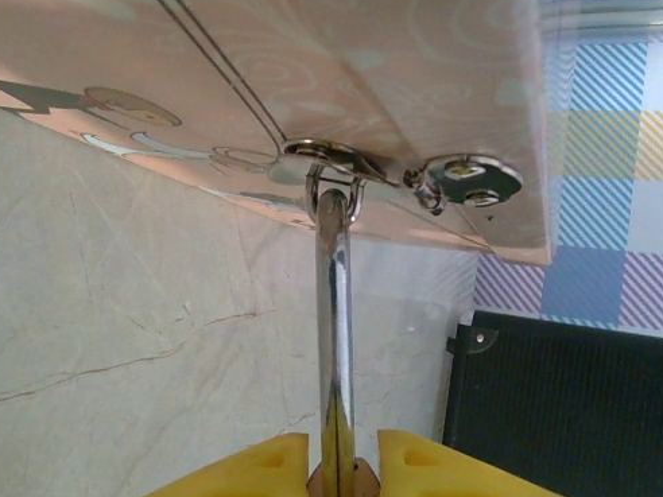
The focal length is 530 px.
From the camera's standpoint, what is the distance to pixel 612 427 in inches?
16.43

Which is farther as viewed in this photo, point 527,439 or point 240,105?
point 527,439

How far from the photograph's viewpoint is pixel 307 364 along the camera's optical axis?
21.2cm

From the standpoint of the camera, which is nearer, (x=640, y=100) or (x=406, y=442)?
(x=406, y=442)

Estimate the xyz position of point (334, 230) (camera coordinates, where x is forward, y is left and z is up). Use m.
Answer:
(0.075, -0.001, 0.002)

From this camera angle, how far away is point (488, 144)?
0.066m

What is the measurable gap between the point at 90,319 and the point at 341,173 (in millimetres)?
65

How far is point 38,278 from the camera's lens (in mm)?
99

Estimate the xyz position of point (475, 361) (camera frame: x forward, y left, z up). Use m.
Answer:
(0.468, -0.128, -0.101)

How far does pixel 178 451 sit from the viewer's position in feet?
0.465

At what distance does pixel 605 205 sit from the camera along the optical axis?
63.9 centimetres

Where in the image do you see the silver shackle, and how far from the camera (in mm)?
[336,302], 74 mm

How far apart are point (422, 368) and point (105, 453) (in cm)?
32.1

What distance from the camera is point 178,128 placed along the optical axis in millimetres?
82

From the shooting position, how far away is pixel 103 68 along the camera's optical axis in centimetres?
6.2

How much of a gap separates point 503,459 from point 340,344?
437 millimetres

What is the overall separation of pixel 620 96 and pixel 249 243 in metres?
0.652

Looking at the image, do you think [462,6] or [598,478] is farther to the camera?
[598,478]
